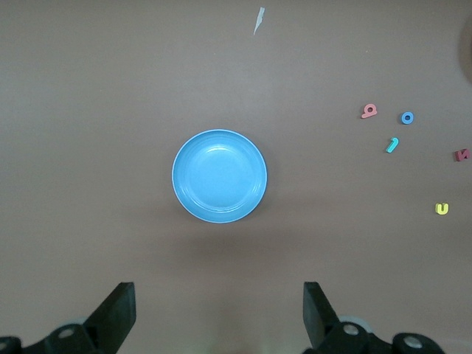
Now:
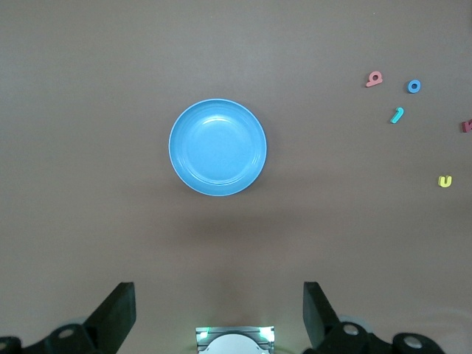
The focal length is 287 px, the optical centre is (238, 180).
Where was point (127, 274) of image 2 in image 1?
hidden
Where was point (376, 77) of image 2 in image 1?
[371, 109]
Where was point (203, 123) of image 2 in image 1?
[205, 152]
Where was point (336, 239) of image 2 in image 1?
[337, 266]
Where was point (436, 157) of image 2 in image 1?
[432, 185]
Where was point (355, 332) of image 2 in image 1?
on the gripper
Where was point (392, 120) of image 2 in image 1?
[388, 150]
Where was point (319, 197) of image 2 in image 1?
[319, 224]
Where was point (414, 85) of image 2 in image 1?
[407, 117]
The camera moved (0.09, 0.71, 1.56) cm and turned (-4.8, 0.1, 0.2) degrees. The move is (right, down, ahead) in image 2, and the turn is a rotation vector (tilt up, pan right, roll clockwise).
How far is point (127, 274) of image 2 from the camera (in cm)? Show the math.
Match in image 1: hidden, so can't triangulate
Depth by eye ≈ 67.0 cm
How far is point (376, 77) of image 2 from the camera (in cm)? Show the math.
Match in image 1: (371, 109)
Lens distortion: small
Without the rotation = (371, 109) rotated by (4.8, -0.1, -0.2) degrees = (373, 82)
Shift in y = 82 - 77 = 5 px, too small to triangulate
Depth by eye ≈ 56.6 cm
